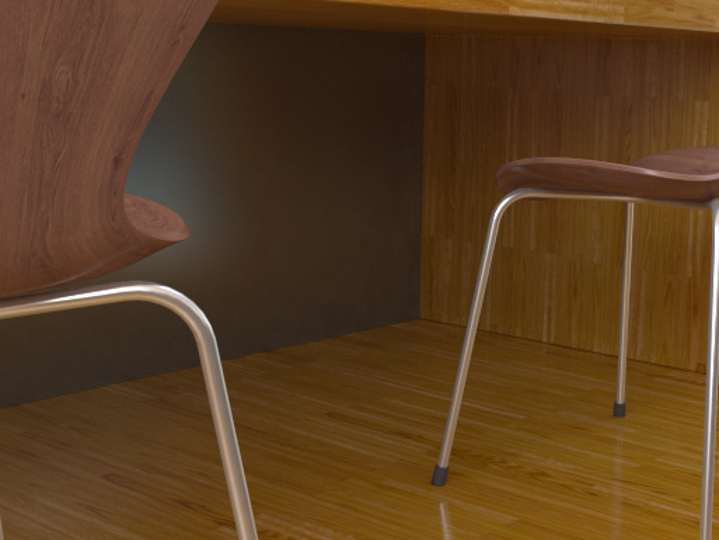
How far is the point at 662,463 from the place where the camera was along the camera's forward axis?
1578 millimetres

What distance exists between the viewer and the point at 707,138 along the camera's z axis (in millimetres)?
1985

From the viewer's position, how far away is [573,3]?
4.85 ft

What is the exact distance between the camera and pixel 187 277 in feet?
6.69

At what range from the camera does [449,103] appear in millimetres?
2358

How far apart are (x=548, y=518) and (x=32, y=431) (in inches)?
28.7

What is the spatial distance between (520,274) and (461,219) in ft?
0.55

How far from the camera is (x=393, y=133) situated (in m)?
2.35

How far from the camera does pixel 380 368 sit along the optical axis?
207 centimetres

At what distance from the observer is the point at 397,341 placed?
227 centimetres

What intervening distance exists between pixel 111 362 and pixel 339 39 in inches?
27.5

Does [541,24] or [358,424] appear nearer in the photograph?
[541,24]

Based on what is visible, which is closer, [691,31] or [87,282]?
[691,31]

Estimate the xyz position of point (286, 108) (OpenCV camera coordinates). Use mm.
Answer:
(-123, -276, 2145)

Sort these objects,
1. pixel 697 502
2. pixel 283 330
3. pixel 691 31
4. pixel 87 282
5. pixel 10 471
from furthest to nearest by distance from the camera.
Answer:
1. pixel 283 330
2. pixel 87 282
3. pixel 691 31
4. pixel 10 471
5. pixel 697 502

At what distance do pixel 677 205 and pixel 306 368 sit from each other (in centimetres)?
81

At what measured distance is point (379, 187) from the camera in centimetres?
234

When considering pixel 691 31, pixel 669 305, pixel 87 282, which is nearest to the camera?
pixel 691 31

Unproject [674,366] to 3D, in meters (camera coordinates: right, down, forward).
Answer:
(0.53, 0.16, 2.07)

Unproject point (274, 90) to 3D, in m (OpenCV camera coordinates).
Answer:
(-0.14, -0.30, 2.12)

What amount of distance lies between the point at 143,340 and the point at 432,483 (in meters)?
0.67

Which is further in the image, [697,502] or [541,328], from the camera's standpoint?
[541,328]

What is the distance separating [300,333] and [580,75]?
0.67m
